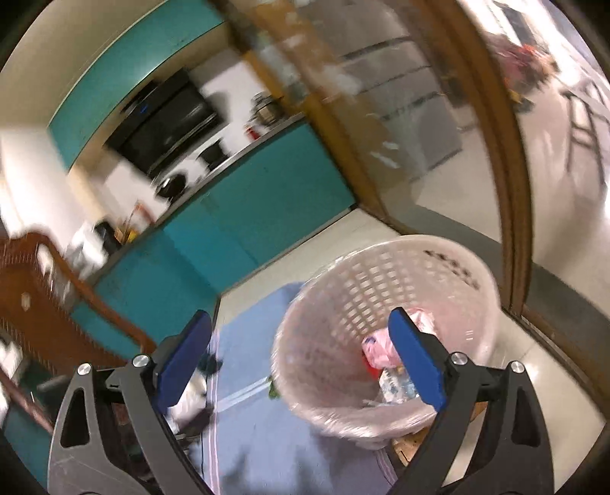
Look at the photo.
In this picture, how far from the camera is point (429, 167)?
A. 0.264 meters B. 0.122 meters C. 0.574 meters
C
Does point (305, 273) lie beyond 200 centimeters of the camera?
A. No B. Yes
A
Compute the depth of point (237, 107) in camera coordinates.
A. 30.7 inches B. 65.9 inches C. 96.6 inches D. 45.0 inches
B
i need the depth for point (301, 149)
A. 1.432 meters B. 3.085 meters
A
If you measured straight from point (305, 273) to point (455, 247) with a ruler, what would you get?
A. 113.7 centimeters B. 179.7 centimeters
A
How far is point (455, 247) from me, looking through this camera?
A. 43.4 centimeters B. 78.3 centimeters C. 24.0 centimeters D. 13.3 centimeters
C
